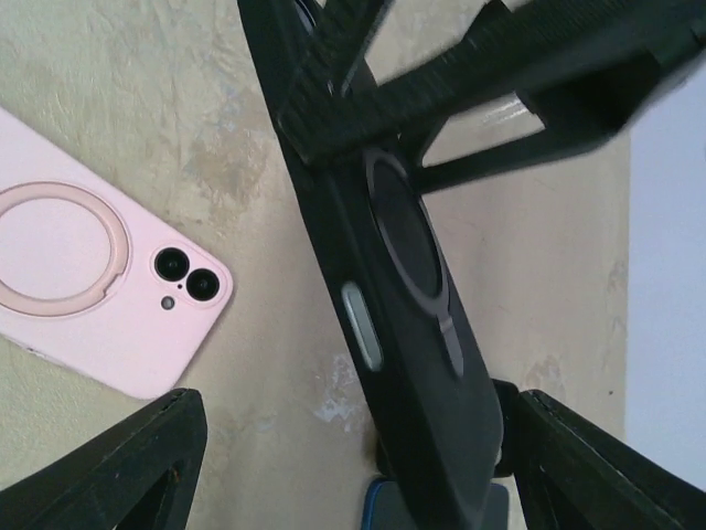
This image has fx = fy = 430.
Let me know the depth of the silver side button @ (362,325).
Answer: 9.5 cm
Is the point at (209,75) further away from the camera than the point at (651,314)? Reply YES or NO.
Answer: NO
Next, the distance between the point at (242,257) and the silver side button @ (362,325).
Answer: 16.2 cm
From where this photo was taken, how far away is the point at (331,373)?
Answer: 27.0 cm
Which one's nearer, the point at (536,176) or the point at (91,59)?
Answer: the point at (91,59)
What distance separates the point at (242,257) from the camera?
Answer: 24.3 cm
